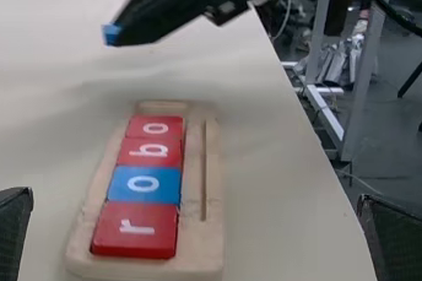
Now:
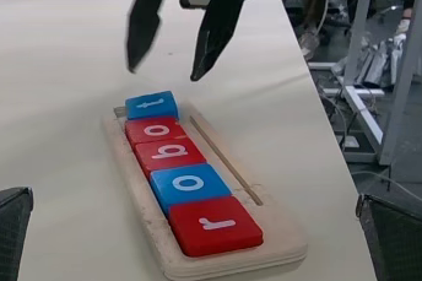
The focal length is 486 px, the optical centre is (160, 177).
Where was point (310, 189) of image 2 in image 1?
[296, 185]
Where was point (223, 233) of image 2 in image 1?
moved
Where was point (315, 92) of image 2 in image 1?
[292, 90]
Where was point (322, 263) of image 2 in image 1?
[314, 256]
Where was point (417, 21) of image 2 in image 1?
[374, 22]
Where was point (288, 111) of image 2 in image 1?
[267, 108]
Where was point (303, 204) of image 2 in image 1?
[290, 199]
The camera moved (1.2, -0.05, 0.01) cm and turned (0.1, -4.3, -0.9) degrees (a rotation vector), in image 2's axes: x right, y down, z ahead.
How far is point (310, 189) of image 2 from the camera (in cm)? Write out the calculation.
Same point in image 1: (296, 185)
Lens distortion: small
Corrected for the turn = (296, 185) rotated by (-0.1, 4.3, 0.9) degrees = (336, 189)
Shift in x = 336 − 310 = 26 px
Pixels from centre = 336 − 160 = 176 px
Depth = (focal length × move right − pixels from centre × move ahead) ÷ shift = (486 × 1.2 − 176 × 0.01) ÷ 26 = (583.2 − 1.76) ÷ 26 = 581.44 ÷ 26 = 22.4 cm
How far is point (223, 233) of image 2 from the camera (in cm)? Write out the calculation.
Same point in image 1: it moved, so can't triangulate
Depth by eye ≈ 18.6 cm
